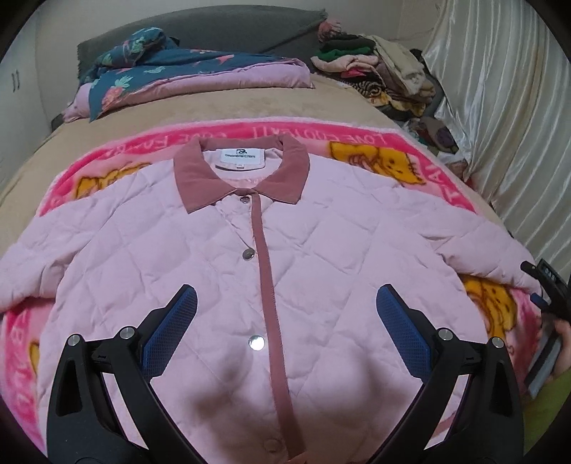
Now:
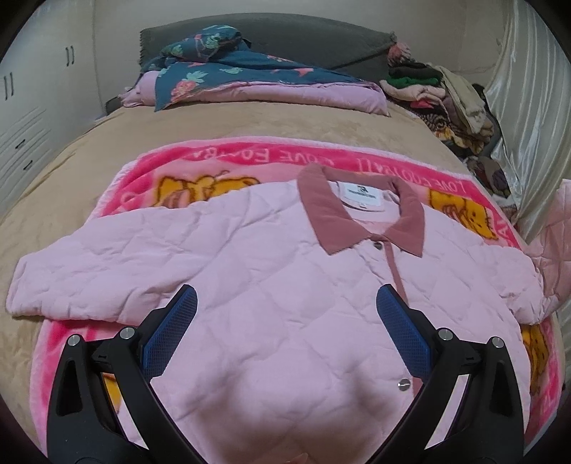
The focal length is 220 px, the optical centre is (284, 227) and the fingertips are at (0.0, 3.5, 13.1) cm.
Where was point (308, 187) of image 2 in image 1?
[182, 158]
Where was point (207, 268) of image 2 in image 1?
[92, 239]
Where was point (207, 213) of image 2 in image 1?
[102, 197]
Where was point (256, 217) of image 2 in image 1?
[135, 193]
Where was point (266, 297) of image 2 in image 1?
[129, 256]
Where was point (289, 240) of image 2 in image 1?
[158, 206]
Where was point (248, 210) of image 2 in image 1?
[130, 188]
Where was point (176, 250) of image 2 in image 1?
[76, 232]
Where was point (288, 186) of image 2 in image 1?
[169, 161]
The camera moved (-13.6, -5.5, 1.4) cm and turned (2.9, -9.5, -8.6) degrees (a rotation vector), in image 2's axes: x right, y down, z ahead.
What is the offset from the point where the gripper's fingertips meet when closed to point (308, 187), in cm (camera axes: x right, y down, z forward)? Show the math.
In image 1: (182, 158)
Lens distortion: too large to triangulate
Depth by eye ≈ 34.8 cm
Right of the camera = (x − centre x) × depth / focal length = (308 − 284) × 34.8 / 220 = 3.8 cm
Down from the camera = (y − centre y) × depth / focal length = (187 − 227) × 34.8 / 220 = -6.3 cm
From the fingertips = (right, down, depth) − fingertips = (3.8, -6.3, 34.8) − (0.0, 3.5, 13.1) = (3.8, -9.8, 21.7) cm
Would the fingertips close on that exact spot? no
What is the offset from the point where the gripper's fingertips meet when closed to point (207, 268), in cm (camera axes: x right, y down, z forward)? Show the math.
In image 1: (92, 239)
Lens distortion: too large to triangulate
Depth by eye ≈ 24.3 cm
Right of the camera ≈ -9.1 cm
Down from the camera ≈ 4.8 cm
From the fingertips = (right, down, depth) − fingertips = (-9.1, 4.8, 24.3) − (0.0, 3.5, 13.1) = (-9.1, 1.3, 11.2) cm
Would the fingertips close on that exact spot? no
